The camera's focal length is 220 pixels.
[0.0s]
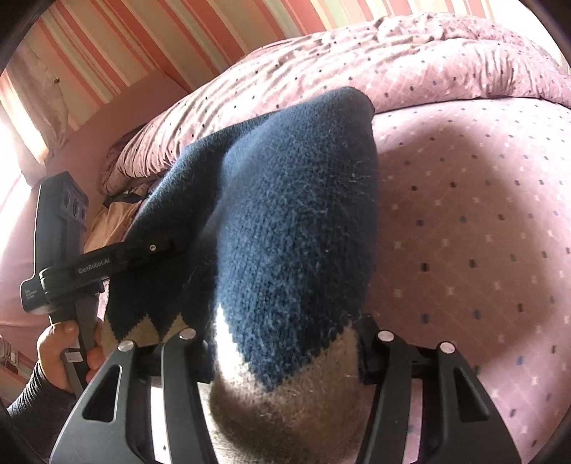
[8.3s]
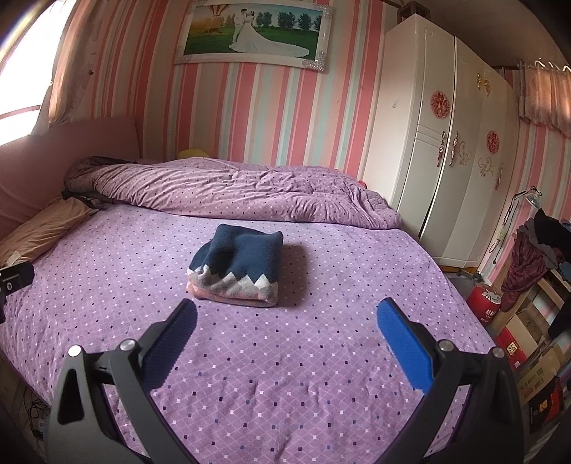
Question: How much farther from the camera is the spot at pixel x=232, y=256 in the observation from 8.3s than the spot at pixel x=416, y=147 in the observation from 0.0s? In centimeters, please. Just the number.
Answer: 37.9

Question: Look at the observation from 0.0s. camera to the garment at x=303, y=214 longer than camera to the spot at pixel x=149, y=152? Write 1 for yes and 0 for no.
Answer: 0

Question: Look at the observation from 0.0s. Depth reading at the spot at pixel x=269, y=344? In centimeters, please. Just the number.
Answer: 7.0

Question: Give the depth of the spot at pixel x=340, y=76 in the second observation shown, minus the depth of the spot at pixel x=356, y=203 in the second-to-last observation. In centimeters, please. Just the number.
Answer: 140.3

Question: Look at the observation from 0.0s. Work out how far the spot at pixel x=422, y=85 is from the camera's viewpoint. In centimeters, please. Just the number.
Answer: 27.1

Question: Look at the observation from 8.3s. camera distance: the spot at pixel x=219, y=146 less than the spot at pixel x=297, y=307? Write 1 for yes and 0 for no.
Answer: 0

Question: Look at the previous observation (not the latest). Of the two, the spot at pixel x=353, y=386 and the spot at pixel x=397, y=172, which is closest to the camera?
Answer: spot at pixel x=353, y=386

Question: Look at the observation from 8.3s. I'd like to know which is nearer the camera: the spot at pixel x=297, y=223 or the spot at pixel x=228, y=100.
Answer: spot at pixel x=297, y=223

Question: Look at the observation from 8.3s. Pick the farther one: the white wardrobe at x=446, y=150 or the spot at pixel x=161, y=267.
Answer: white wardrobe at x=446, y=150

